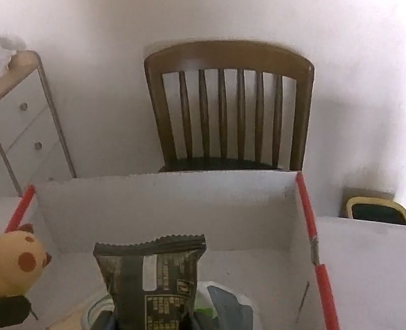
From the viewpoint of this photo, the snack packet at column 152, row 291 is 4.8 in away.
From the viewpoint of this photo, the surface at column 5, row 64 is 37.8 in away.
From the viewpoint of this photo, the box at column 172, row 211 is 15.0 in away.
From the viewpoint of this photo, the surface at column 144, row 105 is 44.3 in away.
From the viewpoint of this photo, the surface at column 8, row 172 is 35.3 in away.
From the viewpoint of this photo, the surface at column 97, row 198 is 14.7 in away.
